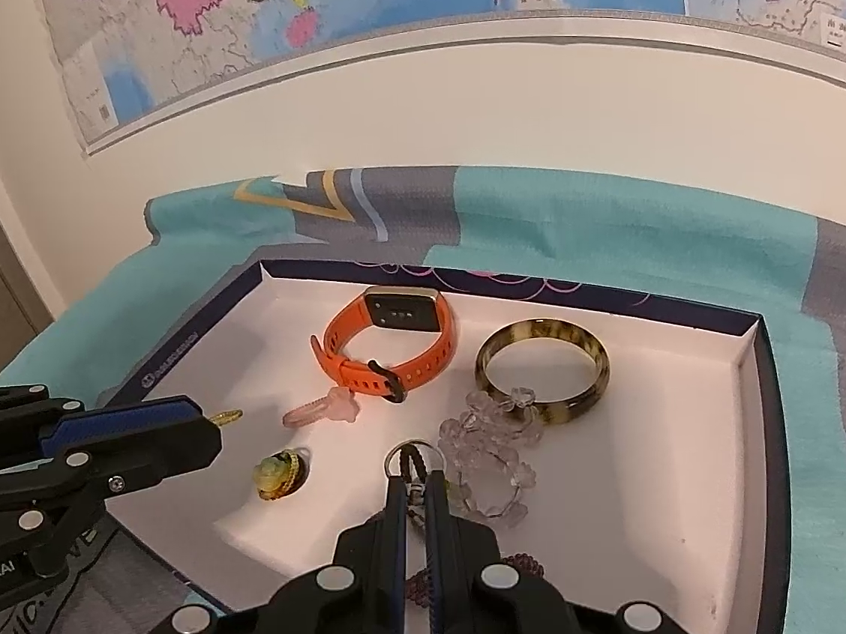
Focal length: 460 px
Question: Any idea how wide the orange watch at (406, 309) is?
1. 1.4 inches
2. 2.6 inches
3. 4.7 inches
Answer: 2. 2.6 inches

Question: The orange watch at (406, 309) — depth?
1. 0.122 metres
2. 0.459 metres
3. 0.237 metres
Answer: 3. 0.237 metres

